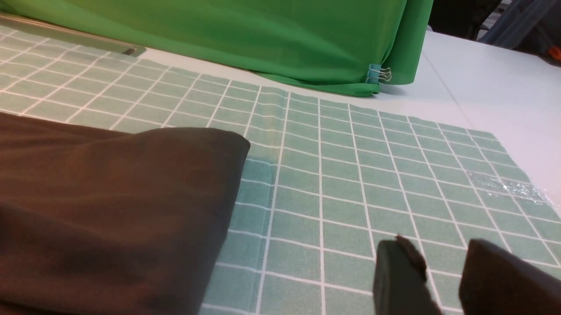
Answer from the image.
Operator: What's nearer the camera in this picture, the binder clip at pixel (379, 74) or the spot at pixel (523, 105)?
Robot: the binder clip at pixel (379, 74)
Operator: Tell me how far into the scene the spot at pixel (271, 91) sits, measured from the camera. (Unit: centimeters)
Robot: 62.7 centimeters
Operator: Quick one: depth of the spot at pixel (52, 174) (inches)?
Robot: 14.3 inches
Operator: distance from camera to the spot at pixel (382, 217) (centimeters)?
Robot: 40.4 centimeters
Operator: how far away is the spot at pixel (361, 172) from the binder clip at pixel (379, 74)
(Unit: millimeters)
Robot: 268 millimeters
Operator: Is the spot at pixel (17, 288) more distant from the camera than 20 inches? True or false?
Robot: false
